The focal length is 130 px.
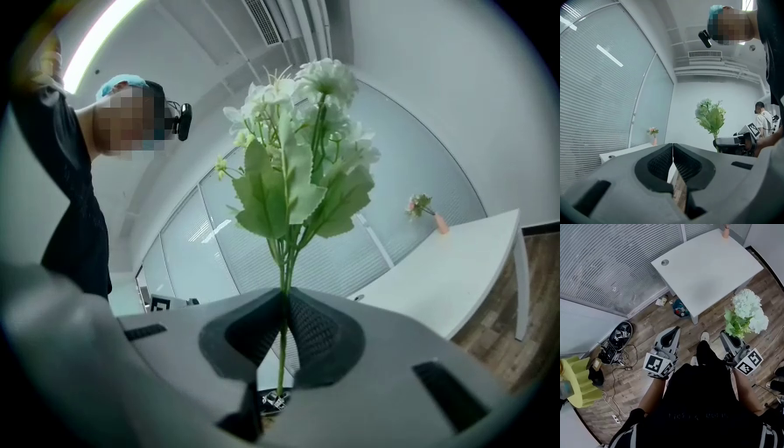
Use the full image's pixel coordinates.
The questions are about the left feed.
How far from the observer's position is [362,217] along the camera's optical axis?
0.77 m

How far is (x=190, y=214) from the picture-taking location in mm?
1291

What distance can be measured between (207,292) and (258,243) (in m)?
0.74

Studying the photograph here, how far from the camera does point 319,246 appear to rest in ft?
2.81

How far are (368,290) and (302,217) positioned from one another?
81.6cm

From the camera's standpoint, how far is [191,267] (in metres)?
1.19

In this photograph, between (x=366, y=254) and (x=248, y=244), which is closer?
(x=366, y=254)

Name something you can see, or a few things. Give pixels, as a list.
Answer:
- blooms [301, 106]

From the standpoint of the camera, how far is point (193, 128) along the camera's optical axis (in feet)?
5.06

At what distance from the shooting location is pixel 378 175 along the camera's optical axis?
77.7cm

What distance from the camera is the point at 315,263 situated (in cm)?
84.8

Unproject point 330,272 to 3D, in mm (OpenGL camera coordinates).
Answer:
(318, -332, -810)

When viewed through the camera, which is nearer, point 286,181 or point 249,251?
point 286,181

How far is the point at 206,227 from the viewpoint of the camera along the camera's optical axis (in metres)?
1.18

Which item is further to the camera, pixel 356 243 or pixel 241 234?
pixel 241 234

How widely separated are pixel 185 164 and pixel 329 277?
205.1 cm

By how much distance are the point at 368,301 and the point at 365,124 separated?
1272 mm

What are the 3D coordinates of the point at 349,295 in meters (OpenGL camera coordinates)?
(0.441, -0.478, -0.744)
